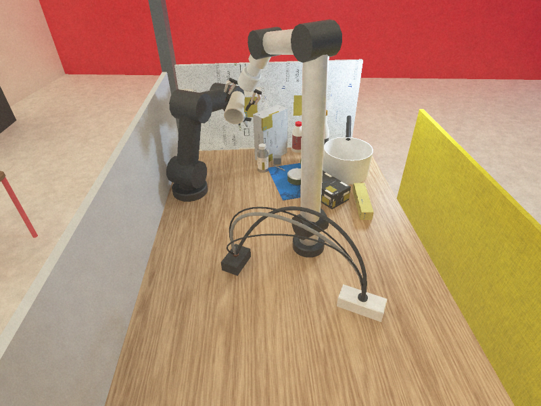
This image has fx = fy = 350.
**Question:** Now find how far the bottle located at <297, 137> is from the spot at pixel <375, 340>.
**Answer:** 0.99 meters

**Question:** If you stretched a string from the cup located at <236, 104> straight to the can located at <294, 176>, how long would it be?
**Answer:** 0.39 meters

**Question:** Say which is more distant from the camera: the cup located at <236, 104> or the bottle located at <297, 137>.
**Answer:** the bottle

